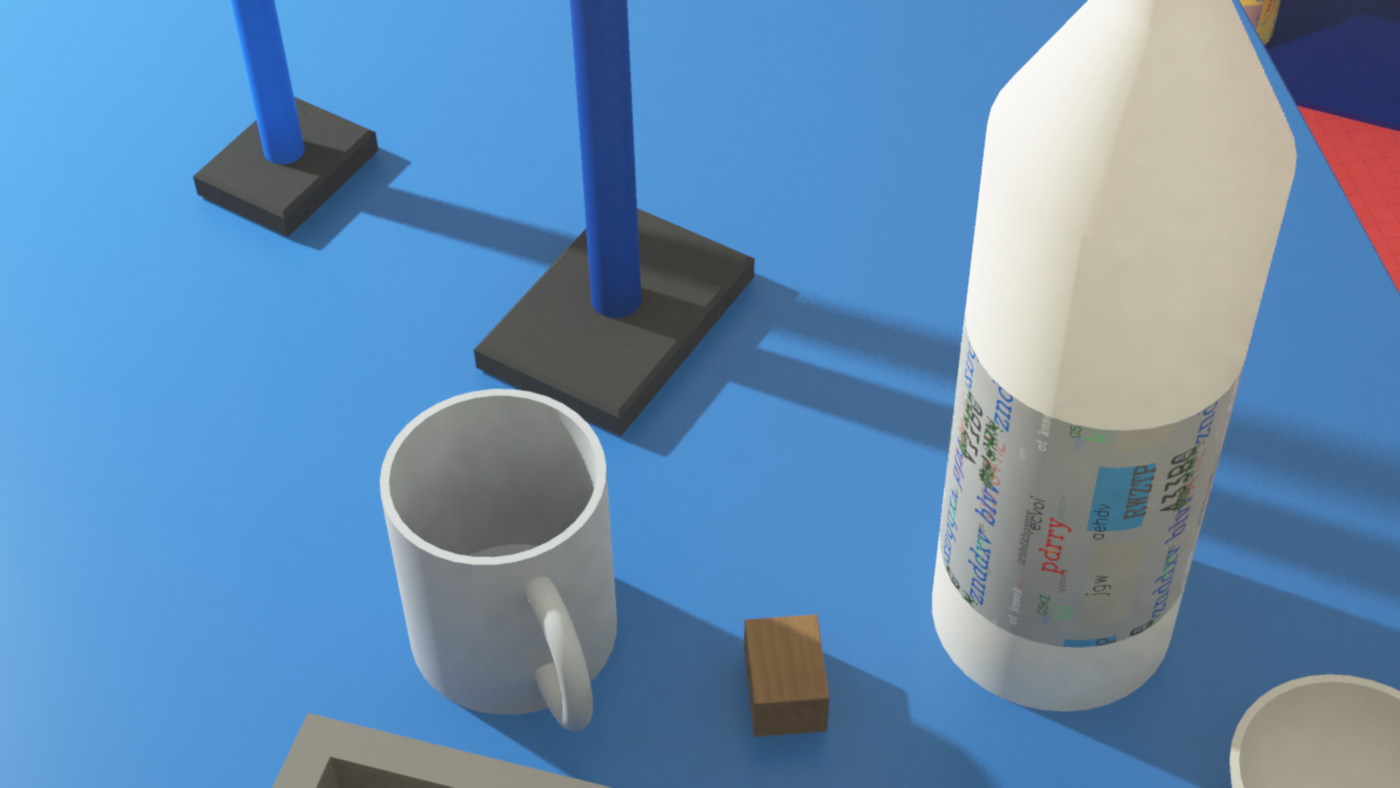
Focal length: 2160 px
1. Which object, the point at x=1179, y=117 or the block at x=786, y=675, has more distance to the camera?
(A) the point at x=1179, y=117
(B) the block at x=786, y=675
(B) the block at x=786, y=675
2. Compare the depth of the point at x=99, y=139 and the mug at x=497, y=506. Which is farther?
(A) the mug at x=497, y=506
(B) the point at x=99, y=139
(B) the point at x=99, y=139
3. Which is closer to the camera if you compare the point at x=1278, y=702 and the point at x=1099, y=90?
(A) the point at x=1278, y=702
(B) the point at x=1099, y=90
(B) the point at x=1099, y=90
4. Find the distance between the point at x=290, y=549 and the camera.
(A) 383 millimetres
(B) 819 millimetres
(B) 819 millimetres
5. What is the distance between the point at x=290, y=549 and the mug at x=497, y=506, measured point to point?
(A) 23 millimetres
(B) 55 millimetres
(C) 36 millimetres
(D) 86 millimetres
(D) 86 millimetres
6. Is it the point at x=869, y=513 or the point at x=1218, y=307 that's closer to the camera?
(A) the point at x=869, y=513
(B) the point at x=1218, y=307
(B) the point at x=1218, y=307
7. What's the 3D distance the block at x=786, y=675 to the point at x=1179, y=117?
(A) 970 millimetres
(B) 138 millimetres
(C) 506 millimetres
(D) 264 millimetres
(D) 264 millimetres
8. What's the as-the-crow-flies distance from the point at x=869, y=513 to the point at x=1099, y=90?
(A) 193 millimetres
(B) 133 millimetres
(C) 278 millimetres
(C) 278 millimetres
